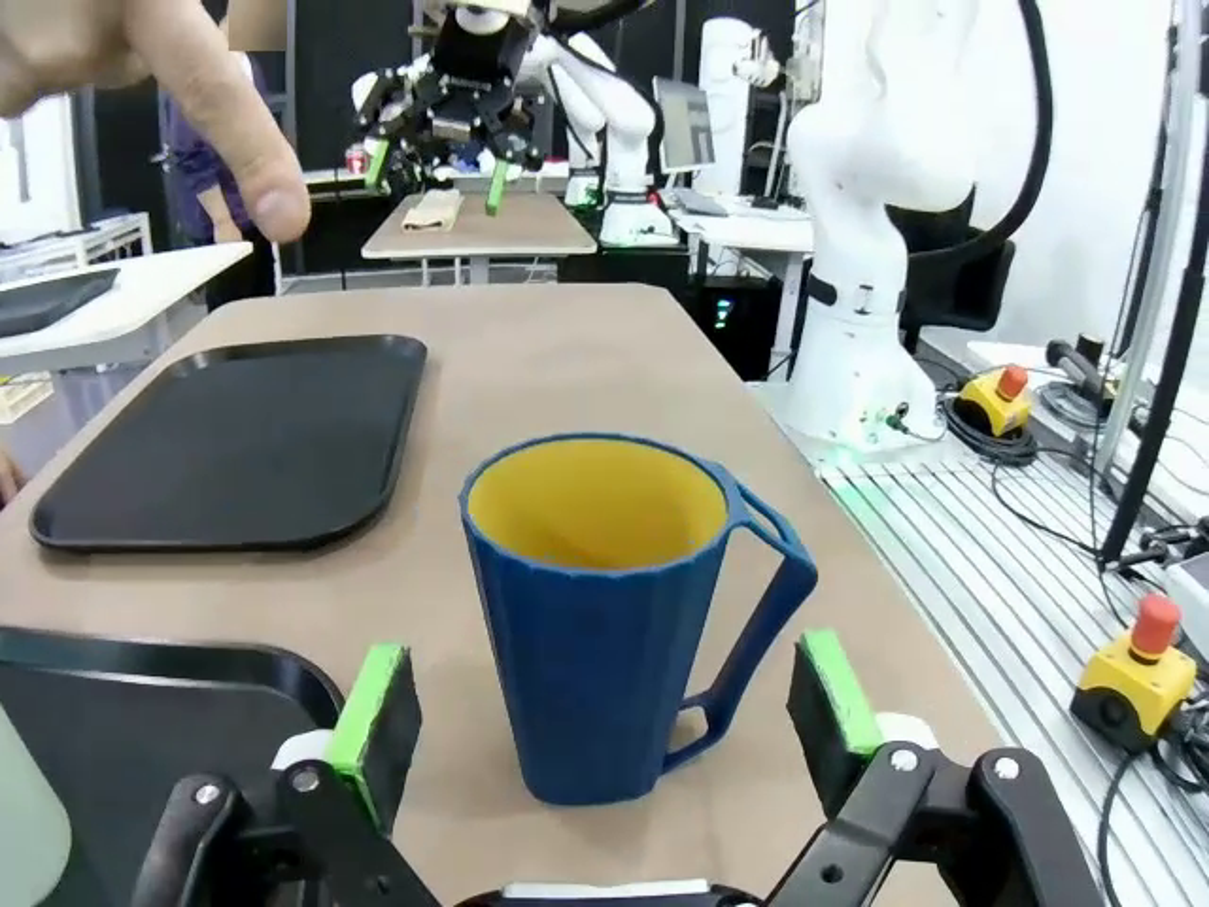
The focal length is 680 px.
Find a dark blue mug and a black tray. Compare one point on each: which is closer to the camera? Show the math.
Dark blue mug: at (597, 533), depth ≈ 23.9 cm
Black tray: at (261, 444), depth ≈ 45.9 cm
Comparison: 23.9 < 45.9
Answer: dark blue mug
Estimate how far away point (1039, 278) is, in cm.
219.8
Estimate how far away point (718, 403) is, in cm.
55.1
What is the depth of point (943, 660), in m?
0.296
